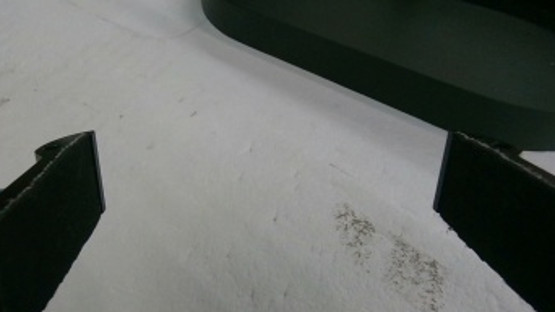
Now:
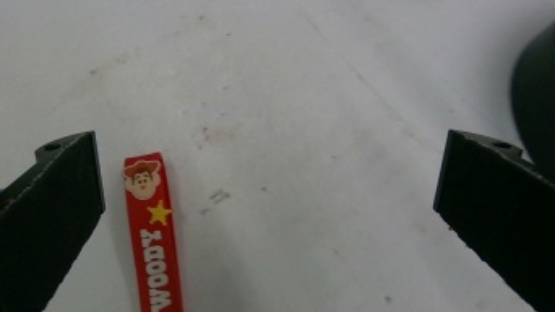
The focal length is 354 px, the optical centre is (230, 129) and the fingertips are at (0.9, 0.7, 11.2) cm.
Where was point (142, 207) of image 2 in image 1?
out of view
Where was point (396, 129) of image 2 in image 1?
[128, 36]
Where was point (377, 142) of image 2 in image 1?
[114, 45]
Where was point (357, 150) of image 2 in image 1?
[100, 52]
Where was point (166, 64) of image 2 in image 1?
out of view
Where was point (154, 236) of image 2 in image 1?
out of view
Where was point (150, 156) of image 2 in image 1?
out of view
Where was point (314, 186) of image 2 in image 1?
[70, 77]
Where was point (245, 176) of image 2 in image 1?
[22, 86]
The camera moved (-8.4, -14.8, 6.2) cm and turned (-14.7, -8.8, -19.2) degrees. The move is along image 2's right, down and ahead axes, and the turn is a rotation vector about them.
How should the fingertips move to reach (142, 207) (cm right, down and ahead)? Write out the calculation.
Same point in image 1: out of view, so can't triangulate
Estimated depth ≈ 15.0 cm
Right of the camera = (x - centre x) · depth / focal length = (142 - 230) · 15.0 / 354 = -3.7 cm
Down from the camera = (y - centre y) · depth / focal length = (207 - 129) · 15.0 / 354 = 3.3 cm
Offset = (right, down, depth) - fingertips = (-3.7, 3.3, 15.0) - (0.9, 0.7, 11.2) = (-4.6, 2.6, 3.8) cm
Is that point where the fingertips would close? no
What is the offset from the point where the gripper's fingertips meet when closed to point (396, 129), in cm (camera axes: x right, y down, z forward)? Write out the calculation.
Same point in image 1: (128, 36)
Lens distortion: small
Corrected for the turn = (128, 36) rotated by (14.7, 8.8, 19.2) degrees = (231, -88)
Parallax in y = -88 - 129 = -217 px
Pixels from centre = -88 - 129 = -217 px
Depth = (focal length · move down - pixels from centre · move ahead) / parallax = (354 · (-14.8) - (-217) · 6.2) / (-217) = (-5239.2 - (-1345.4)) / (-217) = -3893.8 / (-217) = 17.9 cm
Right of the camera = (x - centre x) · depth / focal length = (396 - 230) · 17.9 / 354 = 8.4 cm
Down from the camera = (y - centre y) · depth / focal length = (129 - 129) · 17.9 / 354 = 0.0 cm
Offset = (right, down, depth) - fingertips = (8.4, 0.0, 17.9) - (0.9, 0.7, 11.2) = (7.5, -0.7, 6.7) cm
Is that point where the fingertips would close? no
